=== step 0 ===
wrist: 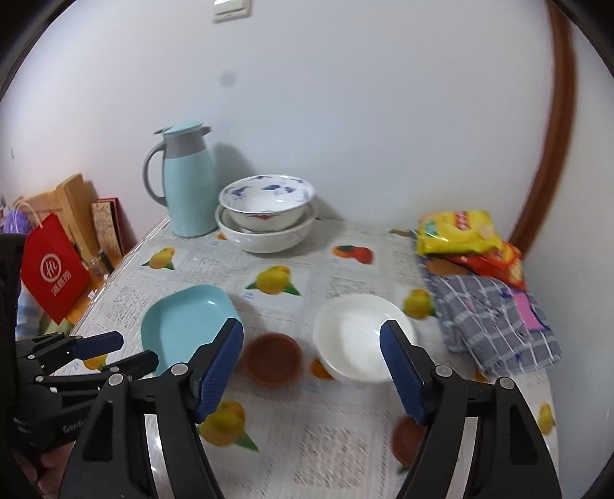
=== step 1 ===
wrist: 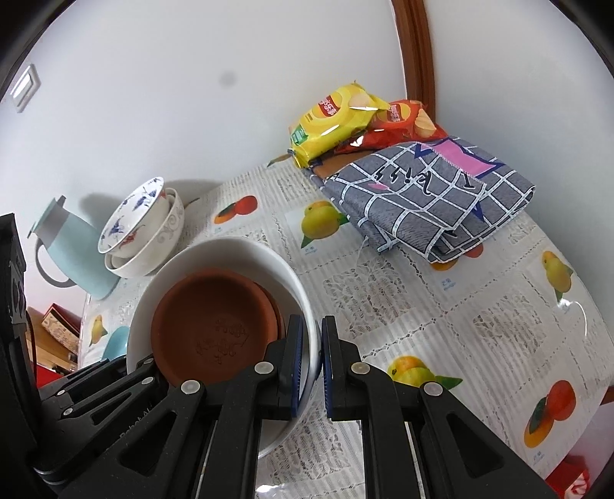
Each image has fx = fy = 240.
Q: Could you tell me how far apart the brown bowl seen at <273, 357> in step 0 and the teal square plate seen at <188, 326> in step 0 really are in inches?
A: 5.3 inches.
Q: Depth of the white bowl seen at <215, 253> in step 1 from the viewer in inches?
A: 5.3 inches.
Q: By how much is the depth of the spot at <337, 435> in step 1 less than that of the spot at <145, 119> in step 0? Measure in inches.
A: 9.9 inches.
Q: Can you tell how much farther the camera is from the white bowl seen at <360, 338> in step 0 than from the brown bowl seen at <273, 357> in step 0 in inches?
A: 1.7 inches.
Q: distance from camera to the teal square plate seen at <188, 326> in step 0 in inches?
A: 11.6 inches.
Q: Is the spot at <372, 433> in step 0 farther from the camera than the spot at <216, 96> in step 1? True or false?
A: False.
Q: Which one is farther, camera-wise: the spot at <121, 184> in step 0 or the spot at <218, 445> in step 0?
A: The spot at <121, 184> in step 0.
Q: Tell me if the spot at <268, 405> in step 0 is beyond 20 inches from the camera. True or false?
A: False.
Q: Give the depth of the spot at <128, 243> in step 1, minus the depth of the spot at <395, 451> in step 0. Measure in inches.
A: 3.6 inches.
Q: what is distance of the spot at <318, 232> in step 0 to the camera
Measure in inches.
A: 20.0 inches.
